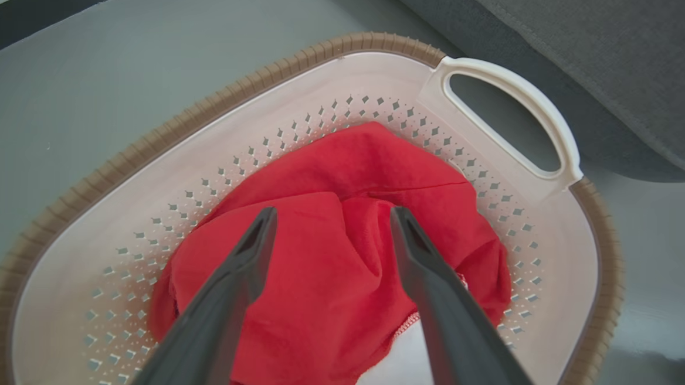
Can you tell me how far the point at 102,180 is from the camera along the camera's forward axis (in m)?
0.13

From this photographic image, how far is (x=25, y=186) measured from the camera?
0.794 ft

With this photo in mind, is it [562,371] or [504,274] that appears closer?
[562,371]

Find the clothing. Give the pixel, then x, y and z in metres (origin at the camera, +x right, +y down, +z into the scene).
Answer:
(332, 276), at (-0.006, 0.051, 0.168)

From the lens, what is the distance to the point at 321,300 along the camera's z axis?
16.4 centimetres

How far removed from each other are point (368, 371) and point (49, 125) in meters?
0.38

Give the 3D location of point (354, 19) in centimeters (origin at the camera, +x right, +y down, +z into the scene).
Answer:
(1.7, -23.3, 38.6)

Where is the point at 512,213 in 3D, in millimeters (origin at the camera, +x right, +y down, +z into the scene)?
(126, 15, 210)

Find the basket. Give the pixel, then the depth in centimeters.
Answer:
(191, 142), 15.4 centimeters

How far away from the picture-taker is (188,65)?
31.9 centimetres

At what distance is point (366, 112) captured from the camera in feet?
0.78

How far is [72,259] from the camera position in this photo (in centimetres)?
12.8

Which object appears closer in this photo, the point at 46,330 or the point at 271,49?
the point at 46,330

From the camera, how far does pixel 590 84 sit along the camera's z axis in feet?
0.83

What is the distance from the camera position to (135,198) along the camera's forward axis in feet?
0.47

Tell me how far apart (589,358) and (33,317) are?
0.849 ft

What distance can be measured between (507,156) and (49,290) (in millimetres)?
270

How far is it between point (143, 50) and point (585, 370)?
18.32 inches

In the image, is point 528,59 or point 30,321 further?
point 528,59
